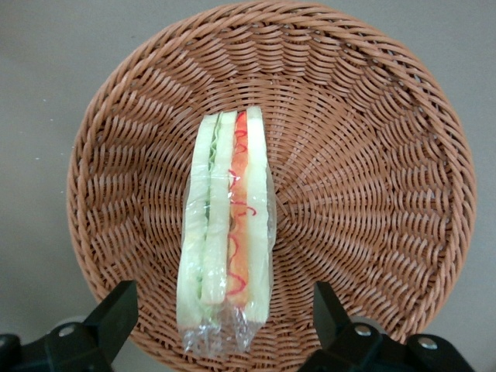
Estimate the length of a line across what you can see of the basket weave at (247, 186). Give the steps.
Real span ≈ 28.8 cm
Edge pixels: (67, 186), (475, 186)
Span in the image = 475 − 67 = 408 px
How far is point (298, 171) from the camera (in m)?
0.252
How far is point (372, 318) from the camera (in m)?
0.240
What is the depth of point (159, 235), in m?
0.268
